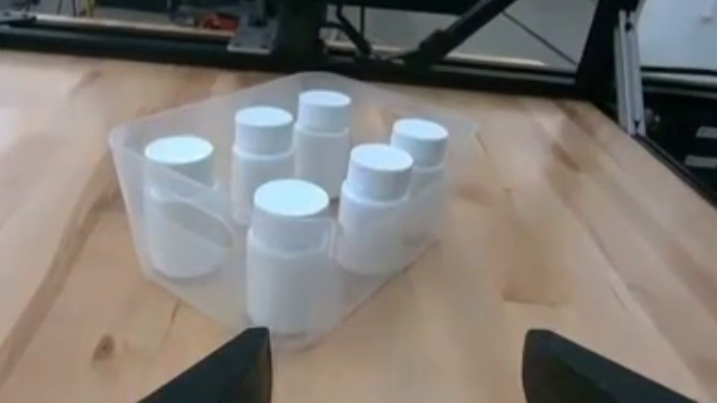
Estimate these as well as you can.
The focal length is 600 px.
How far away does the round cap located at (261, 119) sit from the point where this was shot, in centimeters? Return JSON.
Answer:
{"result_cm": 36.3}
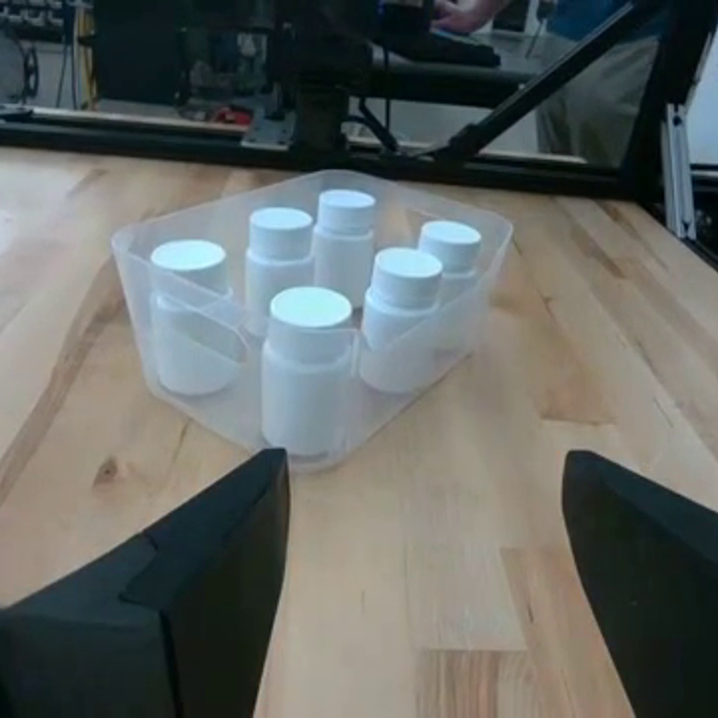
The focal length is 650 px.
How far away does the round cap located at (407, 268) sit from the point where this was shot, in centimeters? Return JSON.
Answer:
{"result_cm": 33.0}
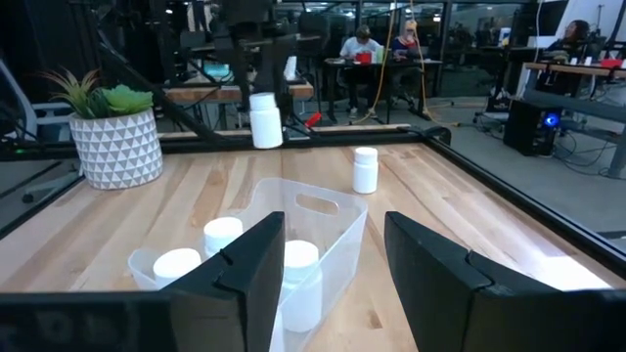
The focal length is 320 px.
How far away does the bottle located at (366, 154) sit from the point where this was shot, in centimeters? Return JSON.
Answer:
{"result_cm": 50.9}
